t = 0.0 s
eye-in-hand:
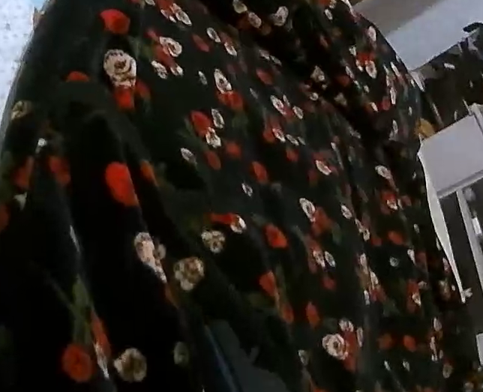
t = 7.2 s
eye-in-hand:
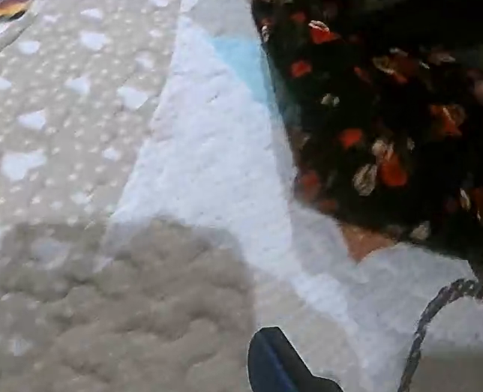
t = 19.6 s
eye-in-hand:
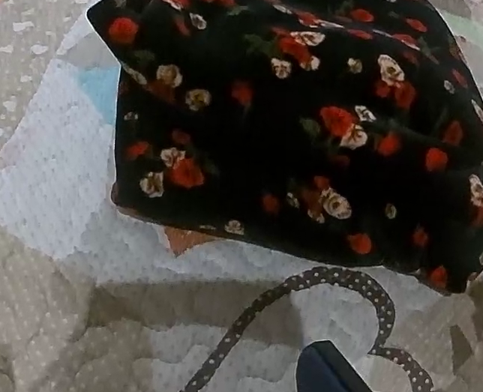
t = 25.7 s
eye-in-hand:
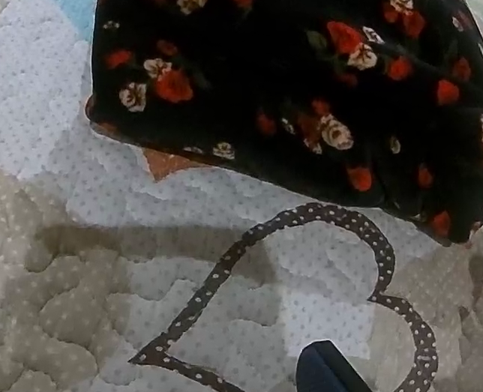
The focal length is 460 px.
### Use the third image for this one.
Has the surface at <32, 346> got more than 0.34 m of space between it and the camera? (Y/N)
N

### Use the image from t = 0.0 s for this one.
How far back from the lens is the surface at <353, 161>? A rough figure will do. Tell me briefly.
The depth of the surface at <353, 161> is 0.37 m.

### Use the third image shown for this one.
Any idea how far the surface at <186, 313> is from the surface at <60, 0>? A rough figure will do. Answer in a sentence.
The estimated distance from the surface at <60, 0> to the surface at <186, 313> is 0.31 m.

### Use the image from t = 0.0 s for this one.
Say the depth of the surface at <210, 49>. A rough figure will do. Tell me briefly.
The camera depth at the surface at <210, 49> is 0.26 m.

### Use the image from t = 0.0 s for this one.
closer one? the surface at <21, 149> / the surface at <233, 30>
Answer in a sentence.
For the surface at <21, 149> versus the surface at <233, 30>, closer to the camera is the surface at <21, 149>.

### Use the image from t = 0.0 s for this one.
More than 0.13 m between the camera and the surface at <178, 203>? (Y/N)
Y

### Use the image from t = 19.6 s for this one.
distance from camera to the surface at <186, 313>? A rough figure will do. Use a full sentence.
The distance between the camera and the surface at <186, 313> comes out to 0.20 m.

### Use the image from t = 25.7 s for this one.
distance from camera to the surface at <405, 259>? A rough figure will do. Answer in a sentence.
From where the picture was taken, the surface at <405, 259> is about 0.21 m away.

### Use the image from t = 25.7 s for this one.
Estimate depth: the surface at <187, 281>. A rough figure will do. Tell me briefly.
The surface at <187, 281> is at a depth of 0.17 m.

